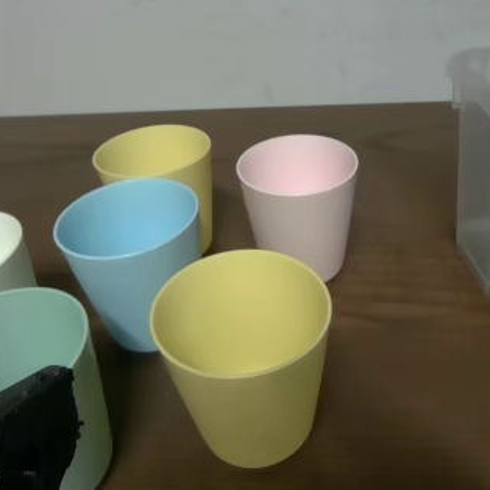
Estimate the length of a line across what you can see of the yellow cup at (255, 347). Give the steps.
True size ~ 9.9 cm
Endpoints: (215, 257), (299, 446)
Size in pixels = sqrt((299 - 215)**2 + (446 - 257)**2) = 207 px
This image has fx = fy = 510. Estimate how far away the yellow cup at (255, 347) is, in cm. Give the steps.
Depth = focal length * true size / size in pixels = 510 * 9.9 / 207 = 24.4 cm
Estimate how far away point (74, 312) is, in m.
0.219
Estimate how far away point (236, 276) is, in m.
0.245
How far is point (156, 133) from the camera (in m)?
0.364
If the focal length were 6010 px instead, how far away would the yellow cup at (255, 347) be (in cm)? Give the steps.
Depth = focal length * true size / size in pixels = 6010 * 9.9 / 207 = 287.4 cm
